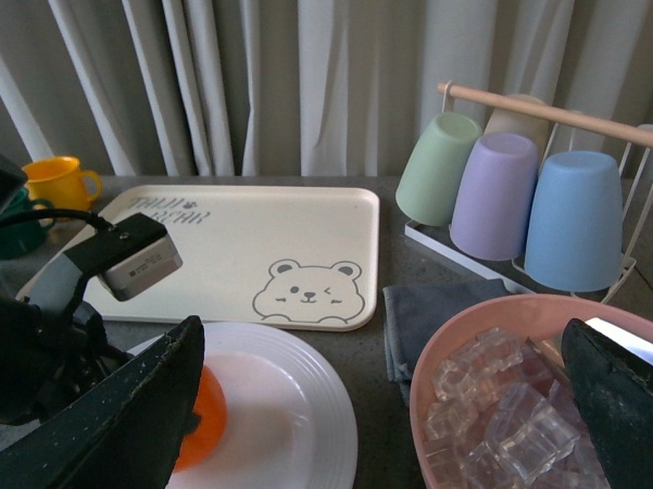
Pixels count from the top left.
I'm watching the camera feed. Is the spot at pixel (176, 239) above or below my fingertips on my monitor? above
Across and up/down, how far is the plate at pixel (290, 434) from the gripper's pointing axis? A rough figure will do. left 5 cm, down 21 cm
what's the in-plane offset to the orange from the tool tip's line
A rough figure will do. left 10 cm, down 18 cm
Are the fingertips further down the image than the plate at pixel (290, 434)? no
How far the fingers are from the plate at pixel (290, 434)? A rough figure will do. 25 cm
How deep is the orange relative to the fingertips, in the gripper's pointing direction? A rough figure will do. 9 cm
